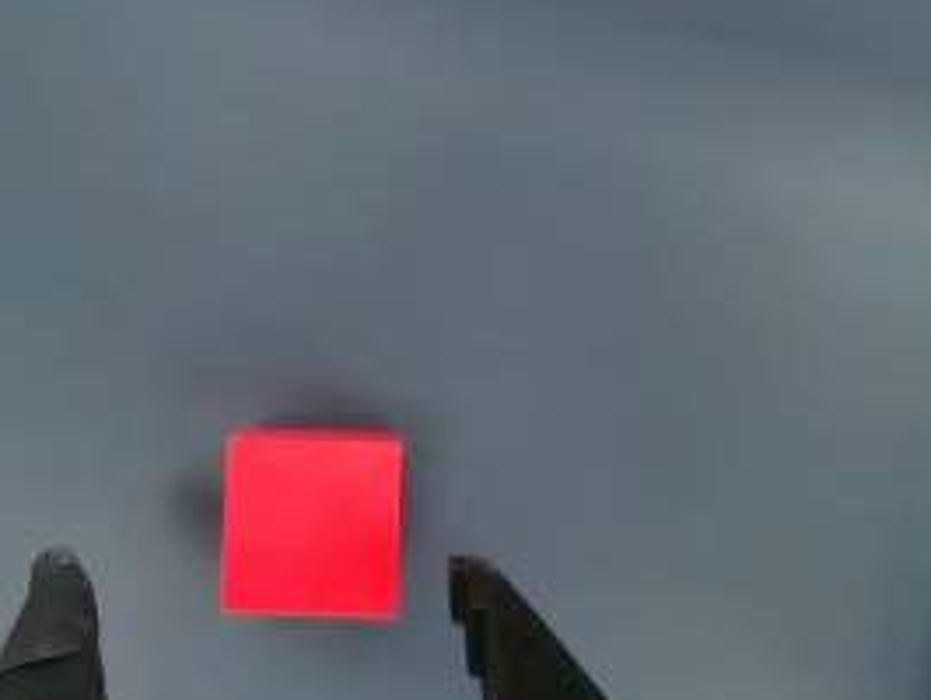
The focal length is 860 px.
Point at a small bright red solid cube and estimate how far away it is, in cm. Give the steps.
Position in the image: (313, 498)
Opposite edges: (309, 613), (315, 431)
Size in the image = √((315 - 309)² + (613 - 431)²) = 182 px
Real size ≈ 3.0 cm
Distance = focal length × real size / size in the image = 860 × 3.0 / 182 = 14.2 cm
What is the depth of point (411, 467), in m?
0.174
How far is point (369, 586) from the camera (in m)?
0.146
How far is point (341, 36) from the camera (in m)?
0.179
